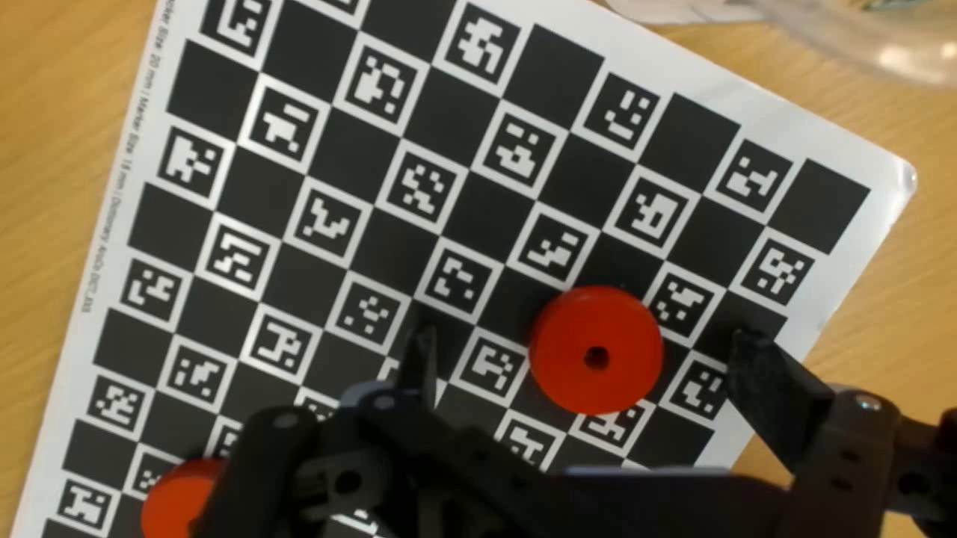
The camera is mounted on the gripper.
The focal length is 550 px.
the depth at the checkered board?
around 14.6cm
For the orange disc, is its width over 1.8cm? Return a boolean.
true
Taking depth into account, what's the distance between the checkered board at (889, 175) and the orange disc at (596, 385)?
around 9.6cm
Looking at this photo, what's the depth of the orange disc?
around 15.2cm
